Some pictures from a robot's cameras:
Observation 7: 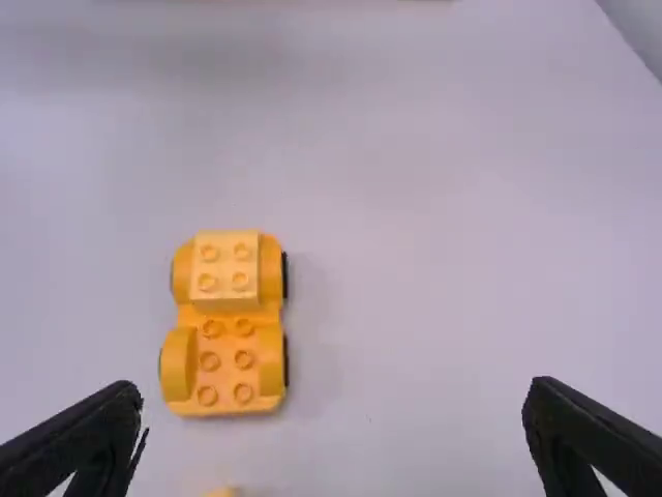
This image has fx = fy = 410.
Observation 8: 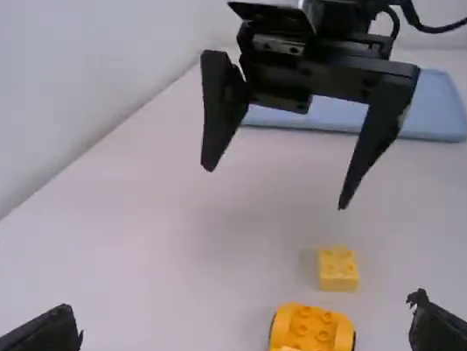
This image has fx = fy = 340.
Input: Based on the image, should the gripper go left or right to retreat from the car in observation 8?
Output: Left.
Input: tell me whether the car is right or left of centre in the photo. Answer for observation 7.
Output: Left.
